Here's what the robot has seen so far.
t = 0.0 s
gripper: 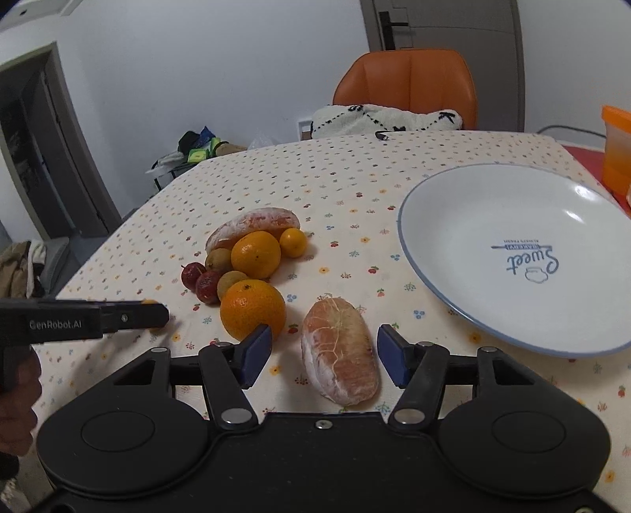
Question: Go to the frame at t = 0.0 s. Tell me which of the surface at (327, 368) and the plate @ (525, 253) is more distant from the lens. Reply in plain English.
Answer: The plate @ (525, 253), I'd say.

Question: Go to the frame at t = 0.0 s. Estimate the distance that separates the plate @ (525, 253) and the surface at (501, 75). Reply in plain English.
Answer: Best guess: 165.8 centimeters.

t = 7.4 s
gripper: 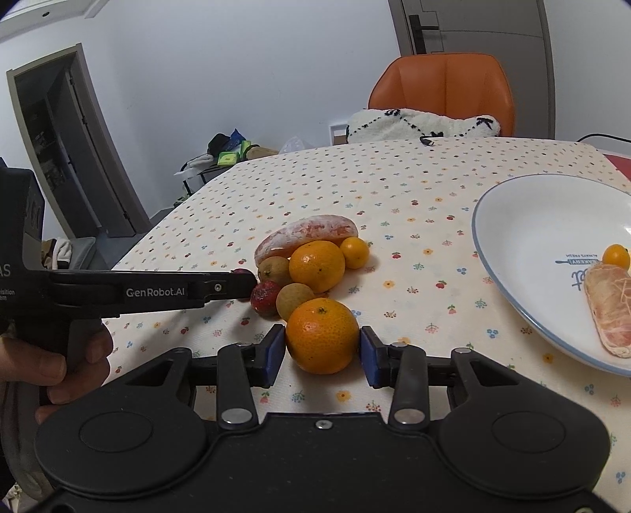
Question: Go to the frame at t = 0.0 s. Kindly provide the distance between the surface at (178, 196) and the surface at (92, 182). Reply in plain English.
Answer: Just about 253.8 centimeters.

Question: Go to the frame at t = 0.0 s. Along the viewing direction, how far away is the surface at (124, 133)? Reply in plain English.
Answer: That's 188.2 centimeters.

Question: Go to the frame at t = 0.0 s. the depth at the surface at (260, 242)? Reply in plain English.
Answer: Roughly 21.7 centimeters.

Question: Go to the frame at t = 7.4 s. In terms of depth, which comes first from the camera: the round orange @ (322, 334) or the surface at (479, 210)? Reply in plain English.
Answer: That's the round orange @ (322, 334).

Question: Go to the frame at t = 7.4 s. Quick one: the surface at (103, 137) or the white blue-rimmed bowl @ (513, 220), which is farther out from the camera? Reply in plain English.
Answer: The surface at (103, 137) is deeper.

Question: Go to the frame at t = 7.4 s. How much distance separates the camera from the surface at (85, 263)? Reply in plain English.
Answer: Estimated at 116.3 centimeters.

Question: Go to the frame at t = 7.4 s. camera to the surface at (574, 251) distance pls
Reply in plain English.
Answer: 16.9 centimeters, roughly.

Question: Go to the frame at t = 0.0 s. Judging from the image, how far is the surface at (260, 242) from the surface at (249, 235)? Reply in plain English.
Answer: Best guess: 1.3 centimeters.

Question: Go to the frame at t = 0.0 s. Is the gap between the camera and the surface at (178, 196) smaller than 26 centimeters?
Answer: nope

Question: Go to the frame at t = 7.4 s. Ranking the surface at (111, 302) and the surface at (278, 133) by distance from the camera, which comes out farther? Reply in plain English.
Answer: The more distant is the surface at (278, 133).

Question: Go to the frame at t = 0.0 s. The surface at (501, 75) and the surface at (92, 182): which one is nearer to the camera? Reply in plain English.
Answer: The surface at (501, 75) sits closer.

